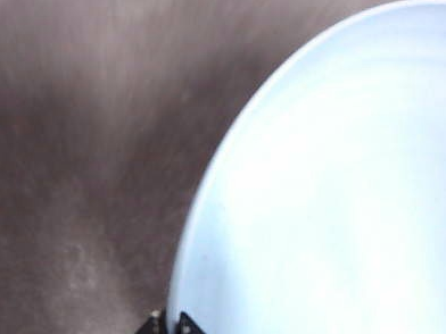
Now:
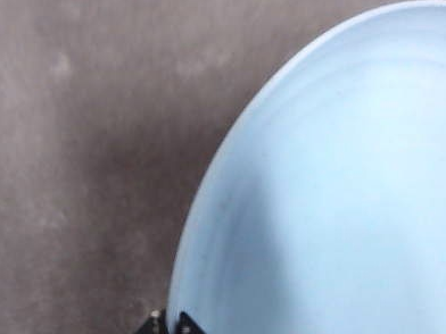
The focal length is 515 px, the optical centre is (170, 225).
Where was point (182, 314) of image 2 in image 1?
on the gripper
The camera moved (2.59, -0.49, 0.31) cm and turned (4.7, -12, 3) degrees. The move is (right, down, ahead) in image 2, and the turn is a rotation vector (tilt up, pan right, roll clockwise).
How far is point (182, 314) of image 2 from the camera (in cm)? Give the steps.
Match in image 1: it moves with the camera, so can't triangulate
Depth by eye ≈ 12.7 cm
